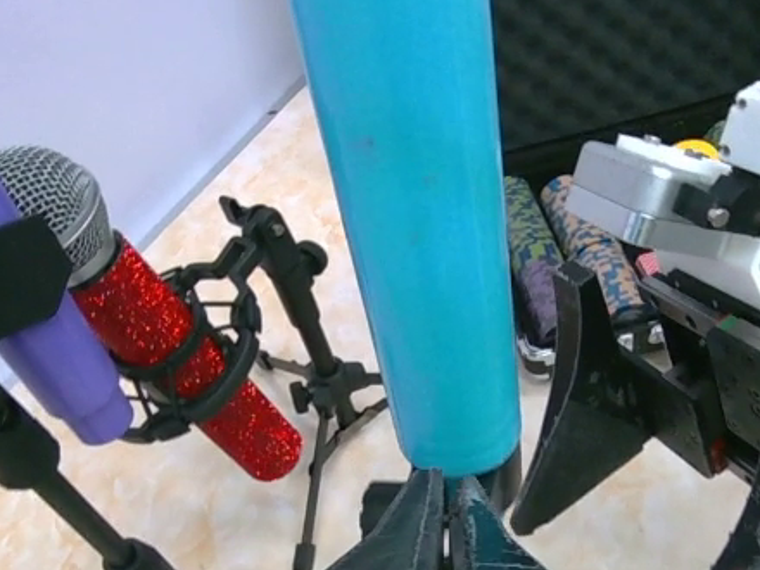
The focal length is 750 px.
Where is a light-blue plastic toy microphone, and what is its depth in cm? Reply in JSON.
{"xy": [394, 35], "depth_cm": 11.0}
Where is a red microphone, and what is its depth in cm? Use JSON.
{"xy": [135, 311], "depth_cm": 32.8}
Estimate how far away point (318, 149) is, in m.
0.774
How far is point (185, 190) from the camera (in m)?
0.778
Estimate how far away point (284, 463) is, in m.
0.445
